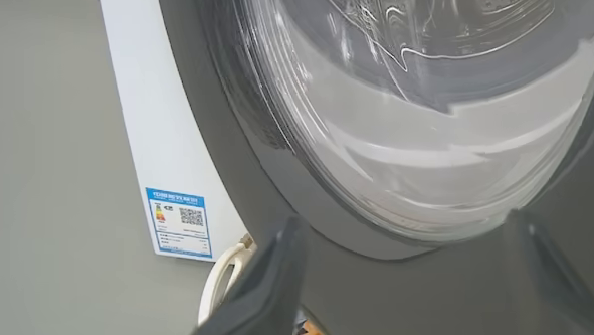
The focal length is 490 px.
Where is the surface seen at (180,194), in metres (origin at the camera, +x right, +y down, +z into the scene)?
(-0.125, 0.030, 0.605)

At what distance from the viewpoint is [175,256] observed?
2.228 feet

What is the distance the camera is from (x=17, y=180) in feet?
2.65

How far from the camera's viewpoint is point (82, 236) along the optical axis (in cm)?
73.1

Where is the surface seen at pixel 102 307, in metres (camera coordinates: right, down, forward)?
(-0.219, 0.161, 0.653)

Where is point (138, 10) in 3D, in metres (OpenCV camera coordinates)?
(-0.136, -0.138, 0.470)

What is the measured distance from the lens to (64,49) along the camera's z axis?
1100 mm

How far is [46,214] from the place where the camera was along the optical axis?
76.0 cm

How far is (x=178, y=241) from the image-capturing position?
66.1 centimetres

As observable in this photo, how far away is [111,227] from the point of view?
0.74 m

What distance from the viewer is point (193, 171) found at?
1.894ft

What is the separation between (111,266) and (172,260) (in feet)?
0.23

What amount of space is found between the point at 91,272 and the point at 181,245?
0.12 meters

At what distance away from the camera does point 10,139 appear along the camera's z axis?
0.88m
